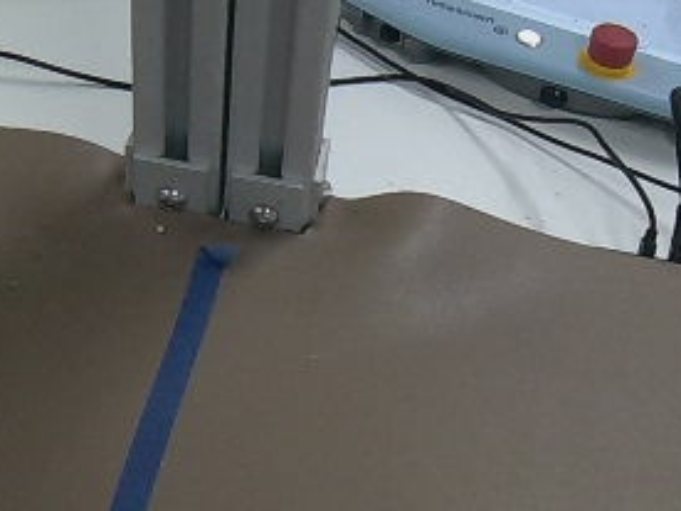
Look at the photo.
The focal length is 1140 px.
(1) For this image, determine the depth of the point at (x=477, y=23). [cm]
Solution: ~70.7 cm
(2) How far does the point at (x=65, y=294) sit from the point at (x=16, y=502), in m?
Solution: ~0.085 m
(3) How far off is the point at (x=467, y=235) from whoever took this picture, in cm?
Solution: ~45.6 cm
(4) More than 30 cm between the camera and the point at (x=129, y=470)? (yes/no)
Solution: Yes
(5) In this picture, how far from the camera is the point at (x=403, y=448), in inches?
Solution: ~14.8 in
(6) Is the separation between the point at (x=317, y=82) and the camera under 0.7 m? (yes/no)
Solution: Yes
